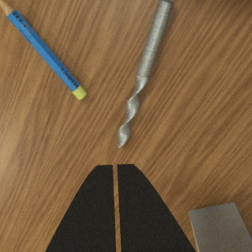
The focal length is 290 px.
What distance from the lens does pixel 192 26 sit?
0.673 ft

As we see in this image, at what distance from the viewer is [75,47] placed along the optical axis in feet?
0.689

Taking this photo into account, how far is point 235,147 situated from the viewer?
10.23 inches

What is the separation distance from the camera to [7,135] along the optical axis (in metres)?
0.247

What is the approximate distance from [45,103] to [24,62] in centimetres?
3.6

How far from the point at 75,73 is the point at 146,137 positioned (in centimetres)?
8.3

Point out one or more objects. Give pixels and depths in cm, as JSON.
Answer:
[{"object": "pencil", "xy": [42, 50], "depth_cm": 20.2}]

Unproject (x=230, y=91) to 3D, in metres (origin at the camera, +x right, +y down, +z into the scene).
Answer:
(0.083, -0.027, 0.232)

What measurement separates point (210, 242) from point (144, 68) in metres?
0.169

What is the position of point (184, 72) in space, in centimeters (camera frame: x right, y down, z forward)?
(4.5, -4.1, 22.3)

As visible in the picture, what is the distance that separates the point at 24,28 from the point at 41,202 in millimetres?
174

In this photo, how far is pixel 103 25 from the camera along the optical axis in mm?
203

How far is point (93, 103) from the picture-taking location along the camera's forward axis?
0.234 m

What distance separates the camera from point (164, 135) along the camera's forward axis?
25.1 centimetres

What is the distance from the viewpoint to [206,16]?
202 millimetres
